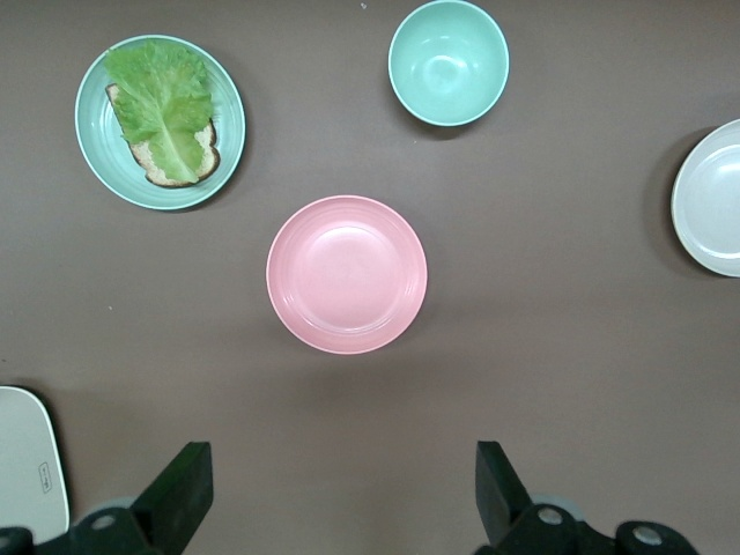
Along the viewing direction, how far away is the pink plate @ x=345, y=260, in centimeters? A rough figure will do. Approximately 57cm
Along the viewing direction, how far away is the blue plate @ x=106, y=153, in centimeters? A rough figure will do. Approximately 54cm
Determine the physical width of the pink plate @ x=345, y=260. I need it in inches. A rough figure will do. Approximately 8in
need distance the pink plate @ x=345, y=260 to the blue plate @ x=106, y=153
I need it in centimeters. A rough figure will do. Approximately 32cm
